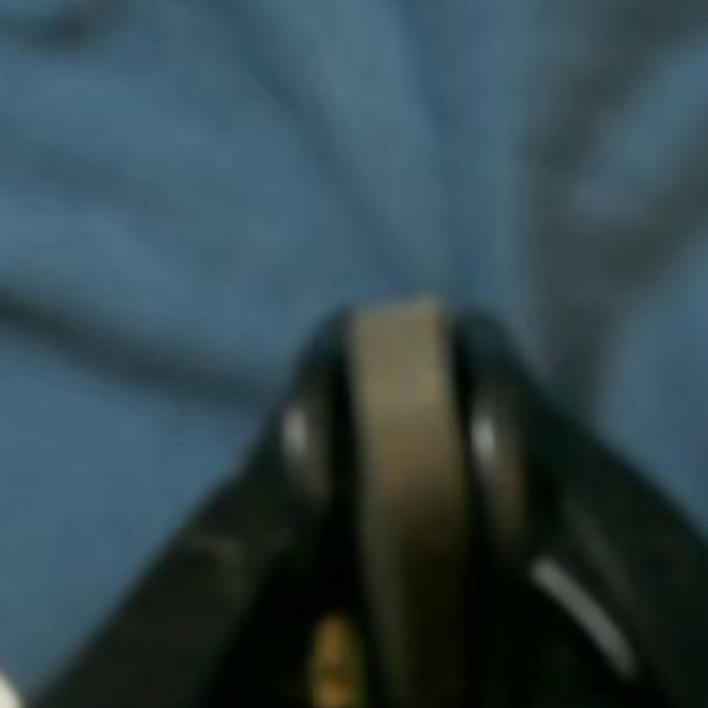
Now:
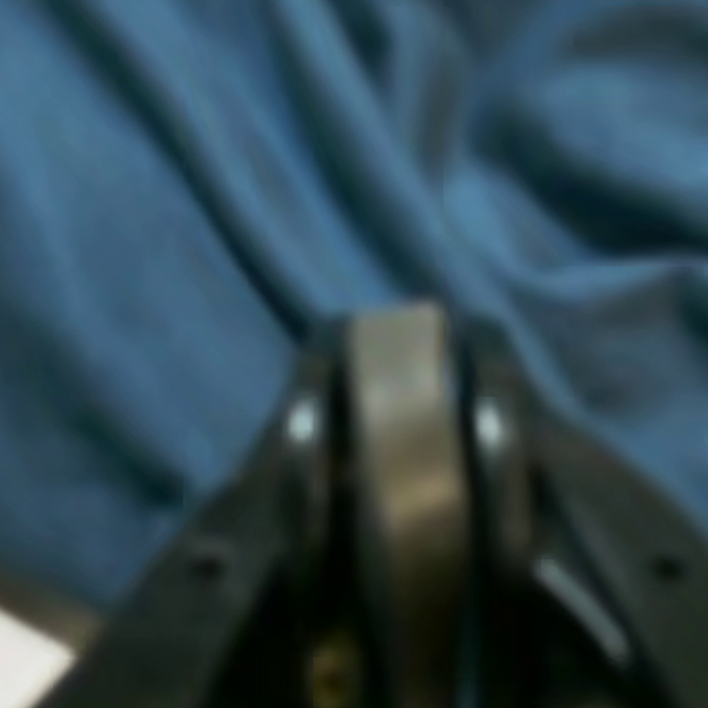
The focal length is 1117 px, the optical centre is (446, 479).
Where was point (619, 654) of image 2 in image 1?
on the gripper
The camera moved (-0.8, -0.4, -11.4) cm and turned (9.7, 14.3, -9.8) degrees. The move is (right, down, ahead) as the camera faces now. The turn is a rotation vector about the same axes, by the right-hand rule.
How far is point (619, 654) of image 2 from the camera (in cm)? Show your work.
Same point in image 1: it moves with the camera, so can't triangulate
Estimated depth ≈ 7.7 cm
